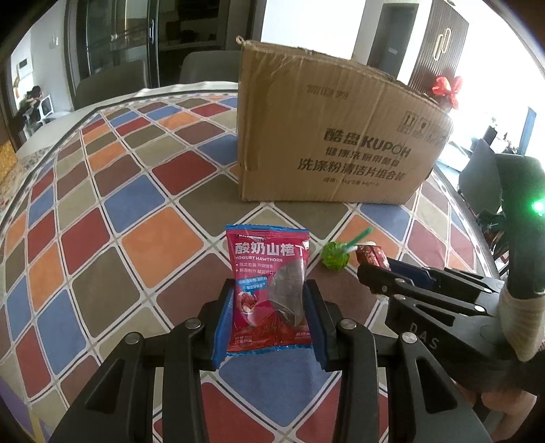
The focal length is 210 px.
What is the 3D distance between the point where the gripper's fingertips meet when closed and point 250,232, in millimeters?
36

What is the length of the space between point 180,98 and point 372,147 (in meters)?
0.477

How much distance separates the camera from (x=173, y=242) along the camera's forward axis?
18.1 centimetres

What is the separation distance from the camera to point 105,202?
0.646ft

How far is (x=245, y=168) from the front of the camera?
0.586 ft

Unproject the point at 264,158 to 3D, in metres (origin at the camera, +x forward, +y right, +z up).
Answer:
(0.171, -0.005, 0.062)

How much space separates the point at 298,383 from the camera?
12.3cm

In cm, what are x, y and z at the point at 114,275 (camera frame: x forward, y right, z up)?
(15.1, -14.3, -4.0)

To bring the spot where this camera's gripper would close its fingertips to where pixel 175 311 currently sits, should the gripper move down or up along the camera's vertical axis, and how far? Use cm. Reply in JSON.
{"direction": "down", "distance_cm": 2.8}

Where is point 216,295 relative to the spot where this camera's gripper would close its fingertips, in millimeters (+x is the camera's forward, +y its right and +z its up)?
(28, -43, -16)

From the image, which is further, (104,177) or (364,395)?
(104,177)

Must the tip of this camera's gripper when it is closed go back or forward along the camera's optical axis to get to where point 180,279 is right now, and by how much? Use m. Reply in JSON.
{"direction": "forward", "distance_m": 0.030}

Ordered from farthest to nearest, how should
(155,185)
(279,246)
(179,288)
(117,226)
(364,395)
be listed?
(155,185) > (117,226) > (179,288) > (279,246) > (364,395)

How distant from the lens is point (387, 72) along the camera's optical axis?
1.947 m

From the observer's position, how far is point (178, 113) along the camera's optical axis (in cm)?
35.0

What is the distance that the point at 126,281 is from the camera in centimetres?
15.0

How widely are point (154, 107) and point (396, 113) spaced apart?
1.613 feet

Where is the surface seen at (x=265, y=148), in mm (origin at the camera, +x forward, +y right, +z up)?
(162, -3, 68)

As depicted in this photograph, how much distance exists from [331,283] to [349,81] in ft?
0.544

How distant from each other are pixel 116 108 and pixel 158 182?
1.430 ft

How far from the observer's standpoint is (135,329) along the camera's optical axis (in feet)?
0.422

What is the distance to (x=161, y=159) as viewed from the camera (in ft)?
0.829

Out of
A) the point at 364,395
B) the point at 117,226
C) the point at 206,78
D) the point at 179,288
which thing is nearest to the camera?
the point at 364,395

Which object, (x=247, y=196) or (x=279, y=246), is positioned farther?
(x=247, y=196)

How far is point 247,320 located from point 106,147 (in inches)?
14.90

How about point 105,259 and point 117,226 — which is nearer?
point 105,259

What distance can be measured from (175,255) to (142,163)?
0.168 metres
